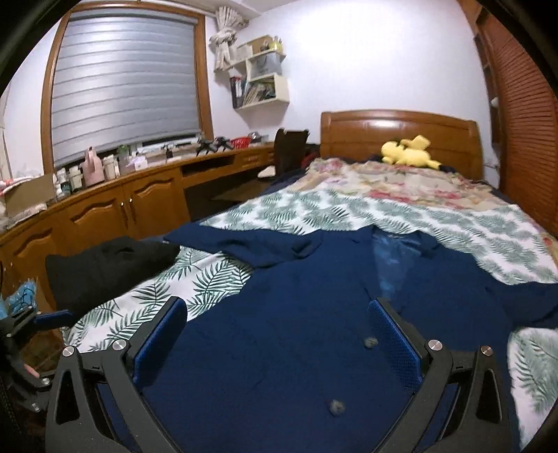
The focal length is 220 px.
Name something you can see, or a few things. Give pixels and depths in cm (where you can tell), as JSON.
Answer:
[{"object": "long wooden counter", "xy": [139, 184], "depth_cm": 98.9}, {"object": "wooden headboard", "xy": [400, 136], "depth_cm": 134.3}, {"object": "bed", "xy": [348, 216]}, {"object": "yellow plush toy", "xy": [408, 153]}, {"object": "lowered blind", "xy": [122, 83]}]

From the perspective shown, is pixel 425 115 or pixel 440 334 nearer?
pixel 440 334

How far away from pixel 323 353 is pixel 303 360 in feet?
0.096

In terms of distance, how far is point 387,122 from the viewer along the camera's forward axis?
1373mm

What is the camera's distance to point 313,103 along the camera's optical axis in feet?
5.449

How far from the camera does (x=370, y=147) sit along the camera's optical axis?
1499 millimetres

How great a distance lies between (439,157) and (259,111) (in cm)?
172.9

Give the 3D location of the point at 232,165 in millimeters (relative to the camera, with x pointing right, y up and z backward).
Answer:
(-341, 545, -1553)

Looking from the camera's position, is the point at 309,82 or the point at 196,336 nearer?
the point at 196,336

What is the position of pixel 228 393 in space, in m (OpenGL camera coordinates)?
(-0.060, -0.193, -0.209)

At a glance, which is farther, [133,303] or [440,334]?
[133,303]

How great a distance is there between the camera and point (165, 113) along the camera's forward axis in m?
1.371

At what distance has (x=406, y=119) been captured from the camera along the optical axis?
129.3cm

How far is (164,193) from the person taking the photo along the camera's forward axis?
1118 mm

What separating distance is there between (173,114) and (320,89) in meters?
1.298

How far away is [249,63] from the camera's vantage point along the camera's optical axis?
5.180 ft

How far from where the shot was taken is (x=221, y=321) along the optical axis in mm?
331

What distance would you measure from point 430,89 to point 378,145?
748mm
